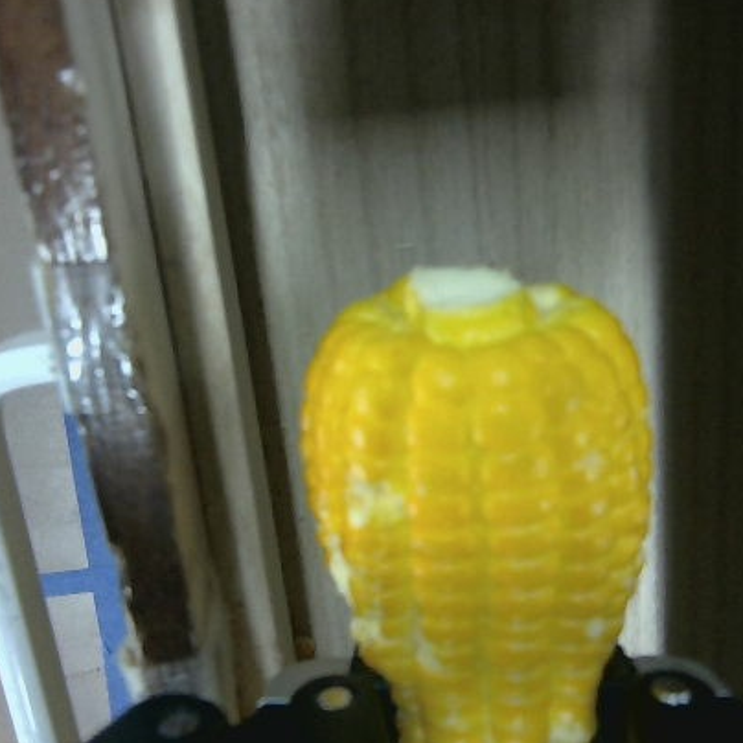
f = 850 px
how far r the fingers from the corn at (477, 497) 68mm.
